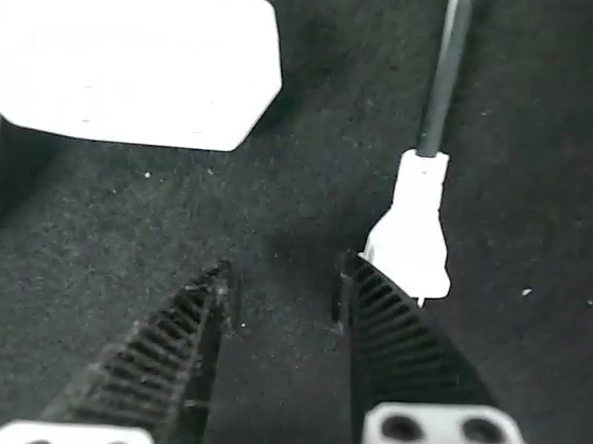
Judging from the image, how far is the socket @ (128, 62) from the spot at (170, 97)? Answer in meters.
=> 0.011 meters
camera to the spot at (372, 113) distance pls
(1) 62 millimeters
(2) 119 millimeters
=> 2
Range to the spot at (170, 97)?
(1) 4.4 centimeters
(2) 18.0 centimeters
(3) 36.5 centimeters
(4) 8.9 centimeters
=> 4
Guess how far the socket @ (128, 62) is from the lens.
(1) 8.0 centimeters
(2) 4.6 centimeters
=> 1
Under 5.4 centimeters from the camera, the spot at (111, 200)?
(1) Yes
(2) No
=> 2
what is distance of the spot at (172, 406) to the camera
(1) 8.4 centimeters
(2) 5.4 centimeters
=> 1
